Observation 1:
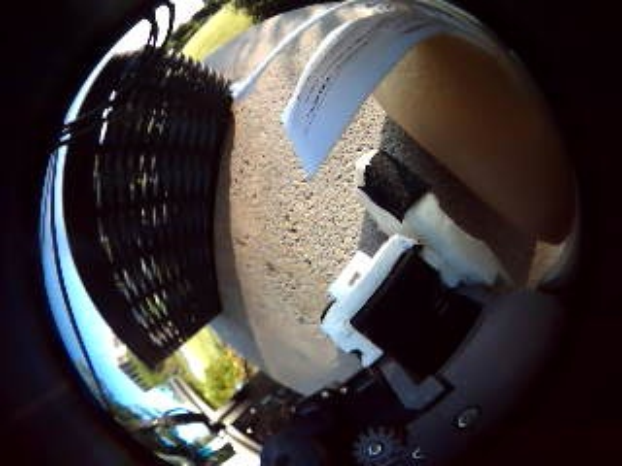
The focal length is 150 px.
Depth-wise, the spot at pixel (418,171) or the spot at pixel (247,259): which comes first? The spot at pixel (418,171)
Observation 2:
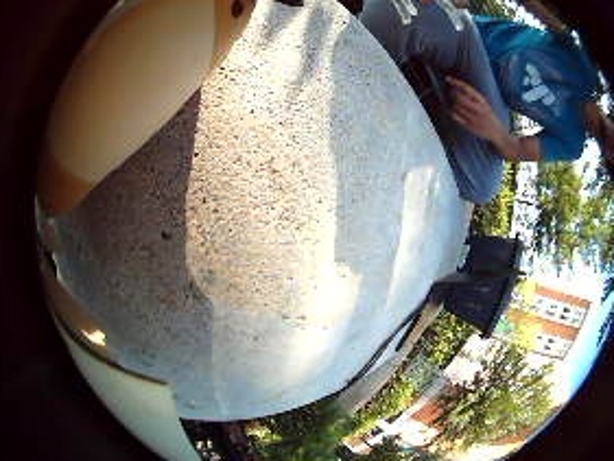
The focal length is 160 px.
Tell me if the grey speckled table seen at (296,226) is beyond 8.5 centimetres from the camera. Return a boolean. True
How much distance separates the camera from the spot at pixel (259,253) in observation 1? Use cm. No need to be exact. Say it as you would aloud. Eleven centimetres
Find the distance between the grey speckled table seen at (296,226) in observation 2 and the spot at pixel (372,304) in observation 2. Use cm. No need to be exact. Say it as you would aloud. Sixteen centimetres
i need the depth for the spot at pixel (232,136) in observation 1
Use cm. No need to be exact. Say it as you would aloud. Eleven centimetres
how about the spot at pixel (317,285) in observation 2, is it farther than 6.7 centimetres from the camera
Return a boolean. True
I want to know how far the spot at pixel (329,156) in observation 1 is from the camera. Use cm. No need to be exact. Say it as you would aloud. Eight centimetres
